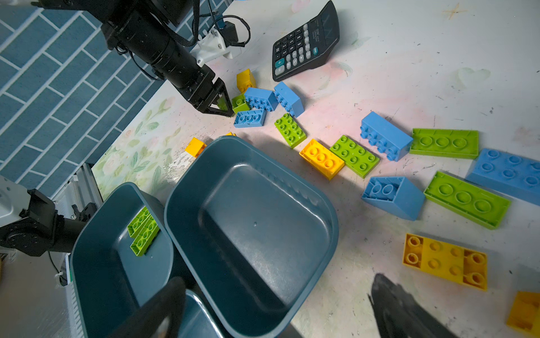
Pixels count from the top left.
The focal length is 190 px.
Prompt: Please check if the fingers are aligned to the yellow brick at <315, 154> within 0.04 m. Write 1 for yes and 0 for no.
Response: 0

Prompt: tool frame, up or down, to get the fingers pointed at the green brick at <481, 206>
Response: Move the gripper down.

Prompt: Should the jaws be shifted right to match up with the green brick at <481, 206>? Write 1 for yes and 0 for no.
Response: 1

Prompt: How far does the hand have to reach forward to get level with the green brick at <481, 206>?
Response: That'd be 10.1 cm.

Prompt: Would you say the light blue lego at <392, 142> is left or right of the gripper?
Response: Confirmed: right.

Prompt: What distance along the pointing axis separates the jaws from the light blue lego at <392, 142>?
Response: 16.5 cm or so.

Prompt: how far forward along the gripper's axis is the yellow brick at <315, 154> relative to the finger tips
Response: 21.4 cm along the approach axis.

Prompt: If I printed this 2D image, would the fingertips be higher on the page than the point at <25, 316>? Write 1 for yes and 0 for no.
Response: 1.

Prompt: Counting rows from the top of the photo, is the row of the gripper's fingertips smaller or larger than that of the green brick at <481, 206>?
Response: The row number is larger for the gripper's fingertips.

